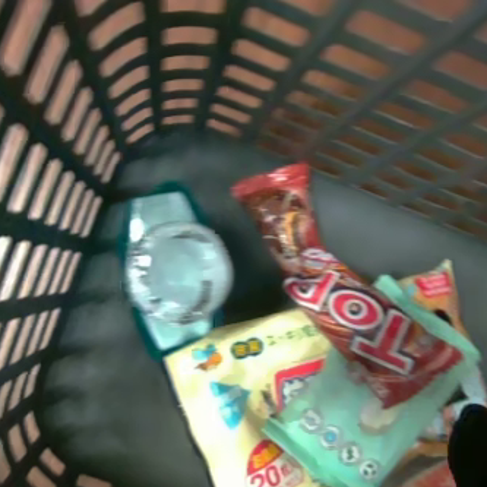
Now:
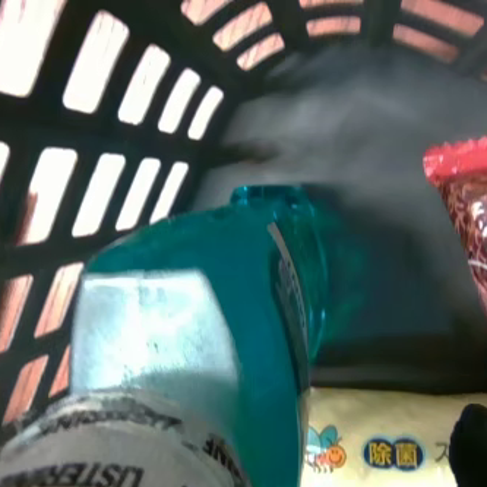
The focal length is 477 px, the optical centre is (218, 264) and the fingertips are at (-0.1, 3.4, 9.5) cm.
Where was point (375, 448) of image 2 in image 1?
[237, 347]
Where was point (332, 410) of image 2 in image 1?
[210, 337]
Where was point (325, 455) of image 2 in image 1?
[210, 360]
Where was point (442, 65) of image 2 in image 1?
[235, 139]
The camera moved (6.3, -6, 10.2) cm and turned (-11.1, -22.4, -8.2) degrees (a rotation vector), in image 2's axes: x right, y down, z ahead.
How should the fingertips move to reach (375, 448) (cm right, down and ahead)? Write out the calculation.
Match in image 1: (237, 347)
Lens distortion: small
Corrected for the turn = (237, 347) rotated by (11.1, 22.4, 8.2) degrees = (428, 272)
Shift in y = 272 − 448 = -176 px
Pixels from centre = 272 − 264 = 8 px
Depth = (focal length × move down − pixels from centre × move ahead) ÷ shift = (477 × (-6) − 8 × 10.2) ÷ (-176) = (-2862 − 81.6) ÷ (-176) = -2943.6 ÷ (-176) = 16.7 cm
Right of the camera = (x − centre x) × depth ÷ focal length = (375 − 218) × 16.7 ÷ 477 = 5.5 cm
Down from the camera = (y − centre y) × depth ÷ focal length = (448 − 264) × 16.7 ÷ 477 = 6.4 cm
From the fingertips = (right, down, depth) − fingertips = (5.5, 6.4, 16.7) − (-0.1, 3.4, 9.5) = (5.6, 3.0, 7.2) cm
Would the fingertips close on that exact spot? no
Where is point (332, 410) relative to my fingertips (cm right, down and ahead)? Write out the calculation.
Match in image 1: (210, 337)
Lens distortion: small
Corrected for the turn = (210, 337) rotated by (11.1, 22.4, 8.2) degrees = (400, 257)
Shift in y = 257 − 410 = -153 px
Pixels from centre = 257 − 264 = -7 px
Depth = (focal length × move down − pixels from centre × move ahead) ÷ shift = (477 × (-6) − (-7) × 10.2) ÷ (-153) = (-2862 − (-71.4)) ÷ (-153) = -2790.6 ÷ (-153) = 18.2 cm
Right of the camera = (x − centre x) × depth ÷ focal length = (332 − 218) × 18.2 ÷ 477 = 4.3 cm
Down from the camera = (y − centre y) × depth ÷ focal length = (410 − 264) × 18.2 ÷ 477 = 5.6 cm
From the fingertips = (right, down, depth) − fingertips = (4.3, 5.6, 18.2) − (-0.1, 3.4, 9.5) = (4.4, 2.2, 8.7) cm
Would the fingertips close on that exact spot? no
